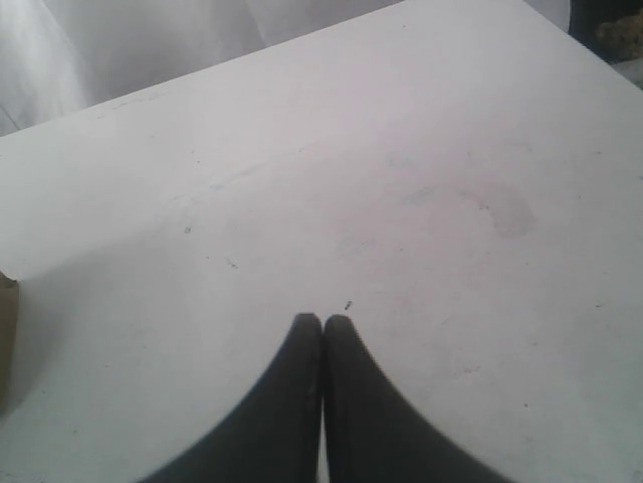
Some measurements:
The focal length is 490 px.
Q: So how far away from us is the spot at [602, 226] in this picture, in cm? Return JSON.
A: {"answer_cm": 31.6}
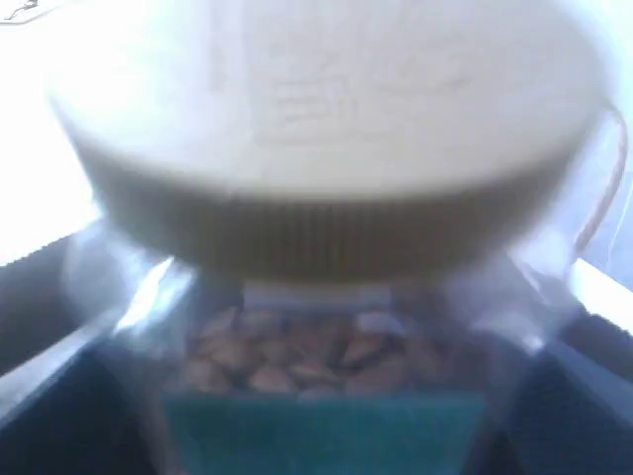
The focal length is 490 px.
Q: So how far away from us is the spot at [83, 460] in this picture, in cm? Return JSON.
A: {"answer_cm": 9.4}
